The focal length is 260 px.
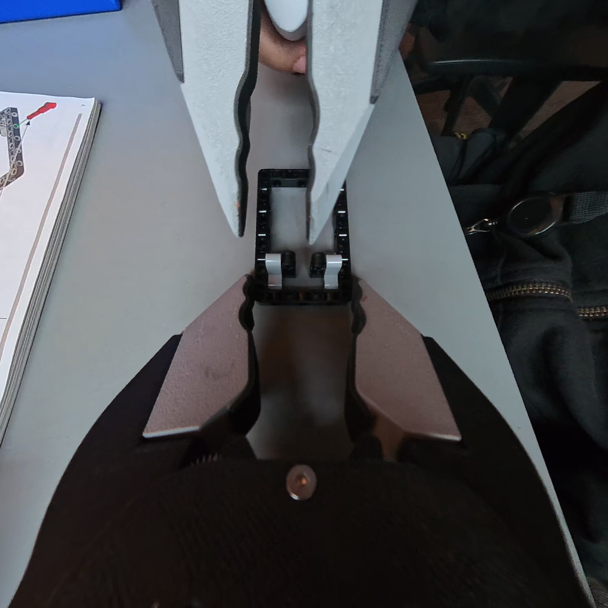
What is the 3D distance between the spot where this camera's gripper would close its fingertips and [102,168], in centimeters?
15.2

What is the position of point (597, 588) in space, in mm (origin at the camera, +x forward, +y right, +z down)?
(132, 152, 147)

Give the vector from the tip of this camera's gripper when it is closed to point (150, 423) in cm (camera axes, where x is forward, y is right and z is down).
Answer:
(-8.8, -3.8, 4.5)

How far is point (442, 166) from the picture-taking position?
0.965 feet

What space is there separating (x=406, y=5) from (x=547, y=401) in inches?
8.29

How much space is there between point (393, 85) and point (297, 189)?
0.118m

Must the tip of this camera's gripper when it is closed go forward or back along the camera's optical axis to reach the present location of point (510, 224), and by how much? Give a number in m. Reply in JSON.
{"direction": "forward", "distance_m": 0.019}

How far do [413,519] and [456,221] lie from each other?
0.569ft

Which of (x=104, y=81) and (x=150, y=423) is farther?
(x=104, y=81)

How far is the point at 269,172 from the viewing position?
0.162 meters

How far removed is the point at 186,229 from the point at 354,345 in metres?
0.130

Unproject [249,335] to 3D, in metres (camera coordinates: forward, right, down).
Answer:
(0.096, -0.021, 0.012)

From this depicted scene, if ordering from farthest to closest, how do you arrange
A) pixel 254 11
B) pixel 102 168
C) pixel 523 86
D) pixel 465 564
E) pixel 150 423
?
pixel 523 86 > pixel 102 168 > pixel 254 11 > pixel 150 423 > pixel 465 564

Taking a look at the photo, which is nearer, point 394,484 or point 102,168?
point 394,484

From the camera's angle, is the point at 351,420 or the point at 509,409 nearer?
the point at 351,420

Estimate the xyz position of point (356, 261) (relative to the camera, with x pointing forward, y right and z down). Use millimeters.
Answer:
(159, 33, -27)

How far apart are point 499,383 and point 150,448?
0.553 feet

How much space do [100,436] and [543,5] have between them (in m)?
0.451

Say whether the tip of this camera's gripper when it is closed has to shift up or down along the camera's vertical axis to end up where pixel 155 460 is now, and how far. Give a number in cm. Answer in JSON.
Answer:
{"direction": "down", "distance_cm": 5.0}

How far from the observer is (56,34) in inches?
7.56

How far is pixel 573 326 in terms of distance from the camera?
0.138 m

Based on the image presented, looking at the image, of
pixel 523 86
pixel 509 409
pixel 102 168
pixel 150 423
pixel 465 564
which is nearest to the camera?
pixel 465 564

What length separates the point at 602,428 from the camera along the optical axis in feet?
0.450

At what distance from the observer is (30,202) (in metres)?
0.154

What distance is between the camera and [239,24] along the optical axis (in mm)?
91

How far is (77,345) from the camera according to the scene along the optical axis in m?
0.140

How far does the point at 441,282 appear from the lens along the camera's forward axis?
15.7cm
